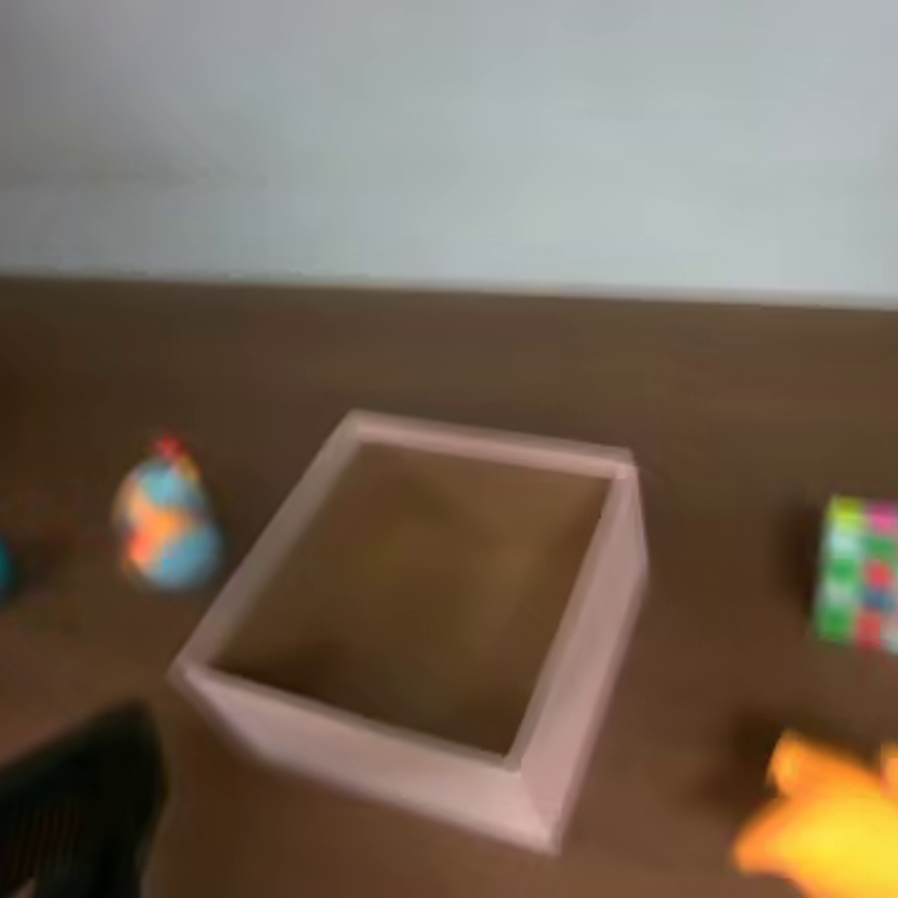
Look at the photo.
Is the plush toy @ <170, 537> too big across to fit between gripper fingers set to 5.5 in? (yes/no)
No.

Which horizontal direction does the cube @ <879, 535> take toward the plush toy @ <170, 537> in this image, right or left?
Left.

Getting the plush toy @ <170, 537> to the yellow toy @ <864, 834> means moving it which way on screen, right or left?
Right.

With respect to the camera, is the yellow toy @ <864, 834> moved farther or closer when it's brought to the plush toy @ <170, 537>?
Farther.

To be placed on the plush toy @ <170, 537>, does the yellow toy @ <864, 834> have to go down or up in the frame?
Up.

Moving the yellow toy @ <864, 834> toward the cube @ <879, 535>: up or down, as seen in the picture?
Up.

